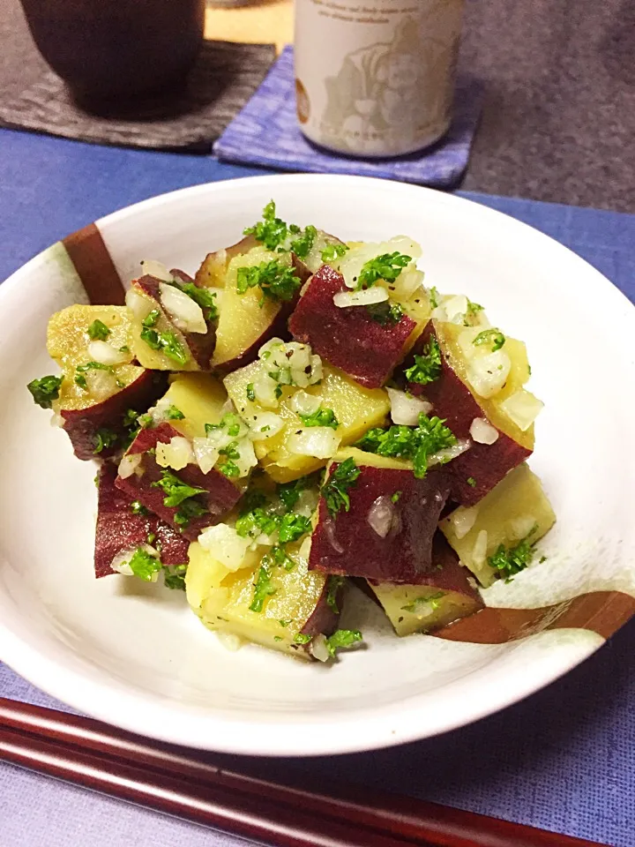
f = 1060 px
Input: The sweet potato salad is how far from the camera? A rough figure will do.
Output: 246 mm
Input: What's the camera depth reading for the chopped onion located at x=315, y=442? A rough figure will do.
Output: 245 mm
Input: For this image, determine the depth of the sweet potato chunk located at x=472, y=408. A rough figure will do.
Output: 245 mm
